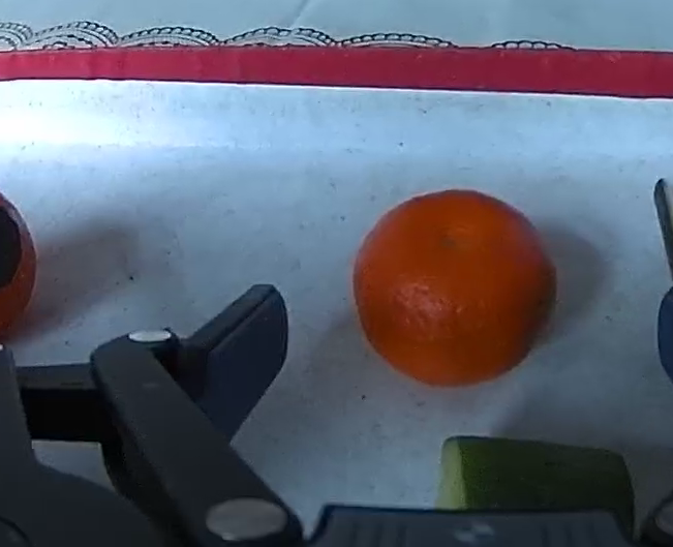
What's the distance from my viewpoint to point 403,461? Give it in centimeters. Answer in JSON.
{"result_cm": 16.0}
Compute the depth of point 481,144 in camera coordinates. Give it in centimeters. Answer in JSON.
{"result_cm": 22.2}
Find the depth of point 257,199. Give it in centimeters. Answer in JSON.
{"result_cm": 22.4}
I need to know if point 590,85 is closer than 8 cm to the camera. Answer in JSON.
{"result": false}
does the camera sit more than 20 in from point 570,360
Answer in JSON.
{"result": false}
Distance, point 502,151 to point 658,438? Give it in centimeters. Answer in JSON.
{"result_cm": 10.2}
